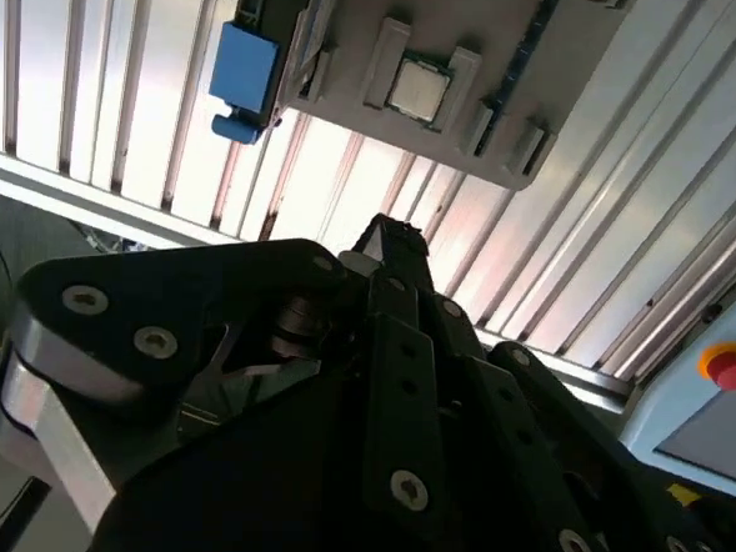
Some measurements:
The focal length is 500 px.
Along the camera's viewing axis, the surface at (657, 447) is eighteen inches out.
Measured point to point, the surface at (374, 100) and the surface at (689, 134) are nine inches apart.
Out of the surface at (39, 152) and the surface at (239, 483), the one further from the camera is the surface at (39, 152).
